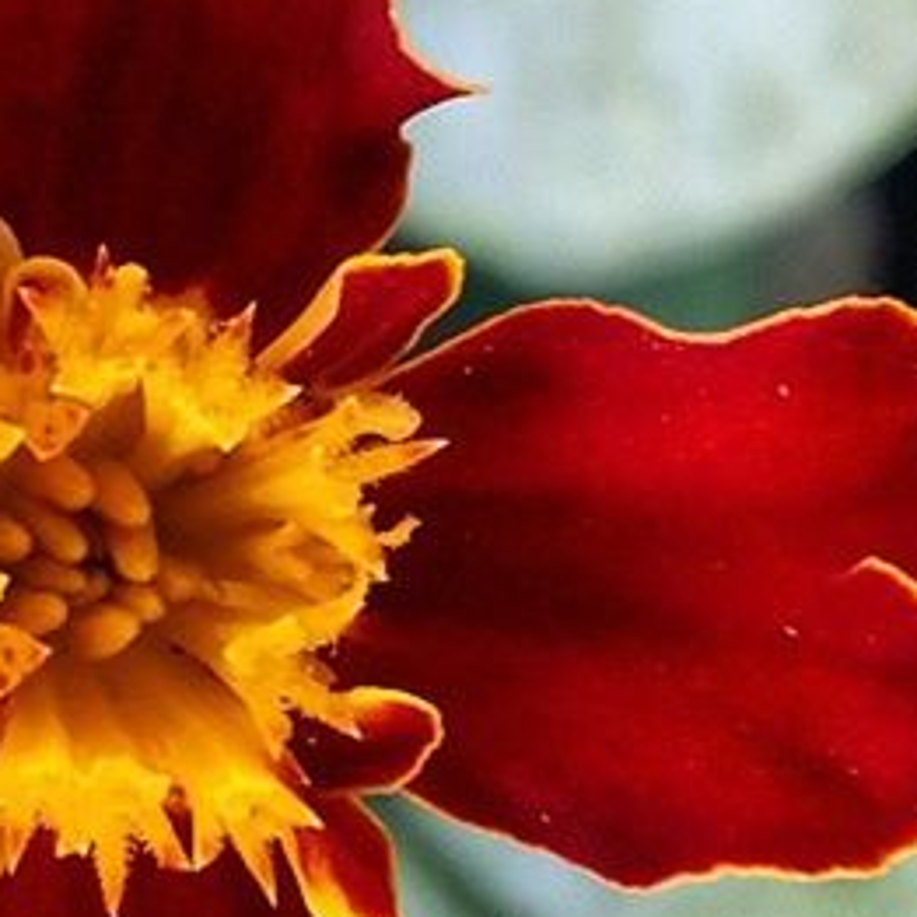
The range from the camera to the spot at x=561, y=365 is 11.8 centimeters.
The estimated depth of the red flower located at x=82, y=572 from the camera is 11.9 centimeters.
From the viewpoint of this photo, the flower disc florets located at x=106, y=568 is 12.0 centimeters away.
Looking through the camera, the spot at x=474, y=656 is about 12.0 centimeters away.
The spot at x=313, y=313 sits 11.6 centimeters from the camera.
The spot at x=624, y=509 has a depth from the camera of 11.8 centimeters.
